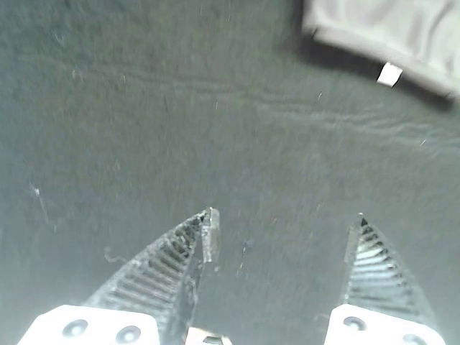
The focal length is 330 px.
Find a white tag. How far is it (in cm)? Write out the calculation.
Pixel: (389, 74)
Opposite edges: (380, 71), (398, 80)
Size in pixels = √((398 − 380)² + (80 − 71)²) = 20 px
True size ≈ 1.7 cm
Depth = focal length × true size ÷ size in pixels = 330 × 1.7 ÷ 20 = 28.1 cm
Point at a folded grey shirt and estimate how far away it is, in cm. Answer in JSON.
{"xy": [402, 37], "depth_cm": 23.5}
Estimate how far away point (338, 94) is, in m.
0.27
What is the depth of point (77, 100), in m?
0.26
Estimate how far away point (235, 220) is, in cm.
28.1
